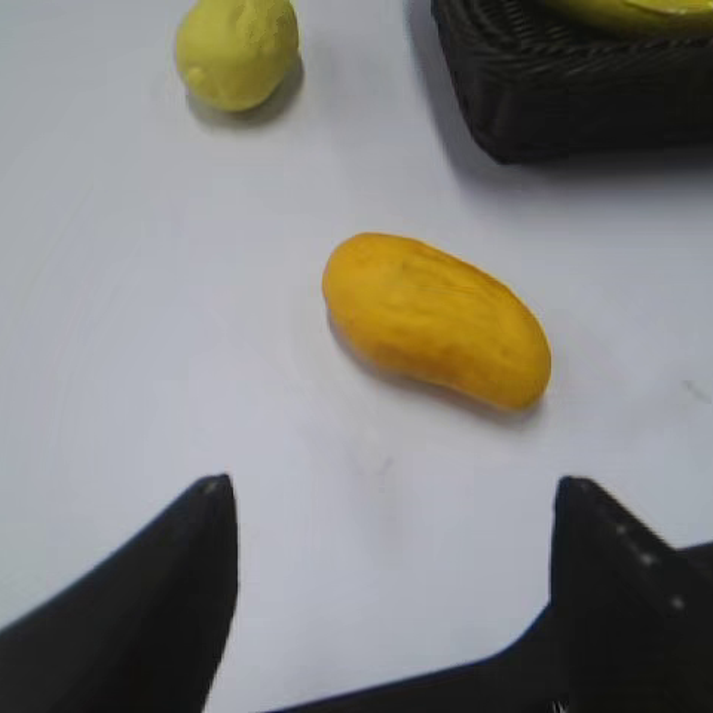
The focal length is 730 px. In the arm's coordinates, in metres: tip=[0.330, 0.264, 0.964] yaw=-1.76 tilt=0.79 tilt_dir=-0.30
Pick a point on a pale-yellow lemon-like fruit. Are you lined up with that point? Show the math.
Pale-yellow lemon-like fruit: pixel (238, 51)
Spot straight below the gripper: (333, 617)
Error right in the picture ≈ -0.062 m
Error up in the picture ≈ 0.282 m
Picture right, in the arm's axes = (cos(yaw), sin(yaw)) = (cos(-1.76), sin(-1.76)) = (-0.188, -0.982)
Picture up, in the arm's axes = (-sin(yaw), cos(yaw)) = (0.982, -0.188)
Move = error right * picture right + error up * picture up = -0.062 * (-0.188, -0.982) + 0.282 * (0.982, -0.188) = (0.289, 0.008) m
Goal = tip + move = (0.330, 0.264) + (0.289, 0.008) = (0.619, 0.272) m
Distance to move = sqrt(0.289^2 + 0.008^2) = 0.289 m
Lined up (within 0.02 m)? 0.289 >= 0.02, so no
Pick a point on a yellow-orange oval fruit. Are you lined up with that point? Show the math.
Yellow-orange oval fruit: pixel (437, 318)
Spot straight below the gripper: (333, 617)
Error right in the picture ≈ 0.039 m
Error up in the picture ≈ 0.124 m
Picture right, in the arm's axes = (cos(yaw), sin(yaw)) = (cos(-1.76), sin(-1.76)) = (-0.188, -0.982)
Picture up, in the arm's axes = (-sin(yaw), cos(yaw)) = (0.982, -0.188)
Move = error right * picture right + error up * picture up = 0.039 * (-0.188, -0.982) + 0.124 * (0.982, -0.188) = (0.114, -0.062) m
Goal = tip + move = (0.330, 0.264) + (0.114, -0.062) = (0.444, 0.202) m
Distance to move = sqrt(0.114^2 + (-0.062)^2) = 0.130 m
Lined up (within 0.02 m)? 0.130 >= 0.02, so no
